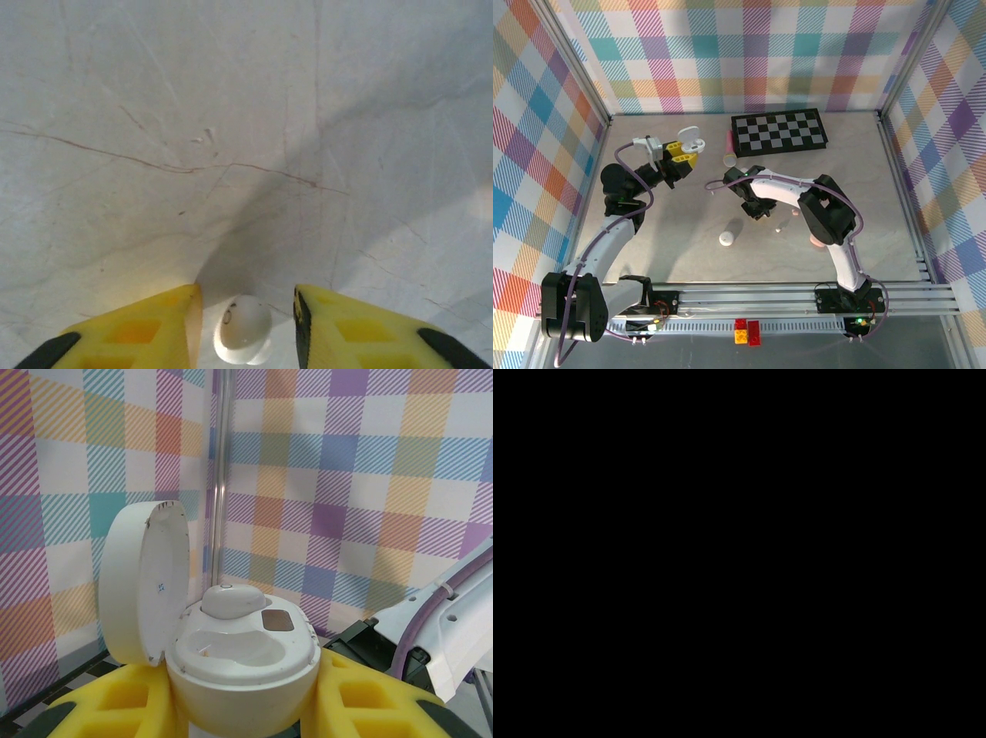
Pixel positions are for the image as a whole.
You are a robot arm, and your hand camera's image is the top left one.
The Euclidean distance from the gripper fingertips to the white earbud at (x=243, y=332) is 0.9 centimeters.
